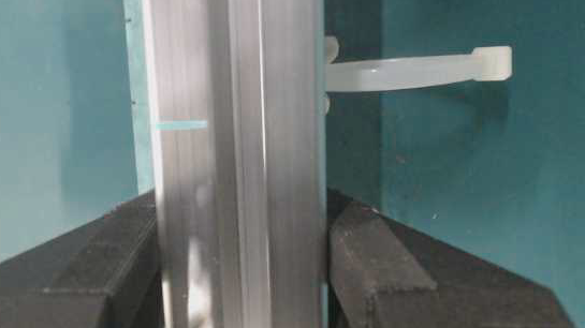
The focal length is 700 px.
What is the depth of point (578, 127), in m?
0.17
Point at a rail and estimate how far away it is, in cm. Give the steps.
Position in the image: (230, 40)
Opposite edges: (153, 163), (323, 156)
Span in pixels = √((323 - 153)² + (163 - 156)²) = 170 px
True span ≈ 2.8 cm
Depth = focal length × true span / span in pixels = 700 × 2.8 / 170 = 11.5 cm
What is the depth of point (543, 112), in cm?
17.4
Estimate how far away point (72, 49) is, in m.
0.17
